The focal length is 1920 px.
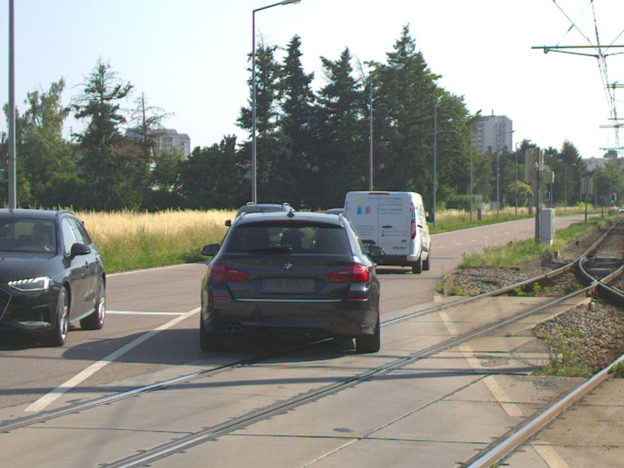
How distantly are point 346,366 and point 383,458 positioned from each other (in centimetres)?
660

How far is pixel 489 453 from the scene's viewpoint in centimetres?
1192

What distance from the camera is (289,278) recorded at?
61.1 feet

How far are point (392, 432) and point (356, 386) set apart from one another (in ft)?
11.0

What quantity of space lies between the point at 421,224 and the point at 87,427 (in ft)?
106

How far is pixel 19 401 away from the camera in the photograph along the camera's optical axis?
1470cm

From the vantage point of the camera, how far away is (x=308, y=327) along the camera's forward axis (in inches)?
736

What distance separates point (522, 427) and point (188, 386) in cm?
370

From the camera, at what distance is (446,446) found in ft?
40.2

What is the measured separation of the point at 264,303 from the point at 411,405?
4083 millimetres

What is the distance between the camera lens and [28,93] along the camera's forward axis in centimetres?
3657

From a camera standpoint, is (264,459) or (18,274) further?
(18,274)

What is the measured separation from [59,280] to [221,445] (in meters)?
8.55

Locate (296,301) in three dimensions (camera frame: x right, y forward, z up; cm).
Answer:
(-16, 1857, -64)

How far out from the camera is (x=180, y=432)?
12.9 m

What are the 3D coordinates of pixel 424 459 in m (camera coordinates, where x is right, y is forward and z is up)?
(0.68, 11.67, -1.35)

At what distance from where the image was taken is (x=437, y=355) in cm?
1951

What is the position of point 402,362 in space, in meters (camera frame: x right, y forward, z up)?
(0.88, 18.73, -1.24)

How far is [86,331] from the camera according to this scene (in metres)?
20.8

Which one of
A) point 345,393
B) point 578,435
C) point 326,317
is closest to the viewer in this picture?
point 578,435

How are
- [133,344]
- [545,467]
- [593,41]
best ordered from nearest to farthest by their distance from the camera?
[545,467], [133,344], [593,41]

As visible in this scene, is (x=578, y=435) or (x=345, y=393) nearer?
(x=578, y=435)
